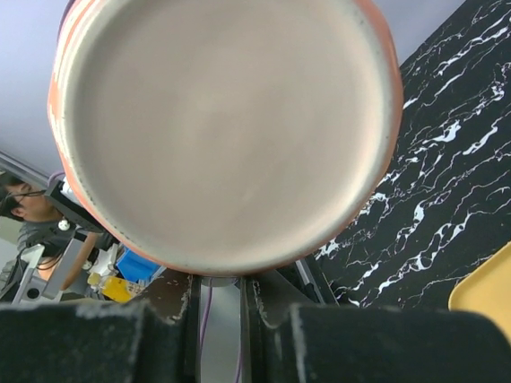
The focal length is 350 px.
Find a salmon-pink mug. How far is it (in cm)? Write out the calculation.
Pixel: (225, 108)
Edge pixels: (51, 125), (398, 125)
Span in pixels = 398 - 51 = 347 px
True span ≈ 8.4 cm
Distance from the camera = focal length * true span / span in pixels = 350 * 8.4 / 347 = 8.5 cm
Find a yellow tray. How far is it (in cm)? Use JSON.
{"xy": [484, 293], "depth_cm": 38.4}
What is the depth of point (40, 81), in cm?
68.6
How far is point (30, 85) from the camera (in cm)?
68.8
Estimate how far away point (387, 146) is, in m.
0.086
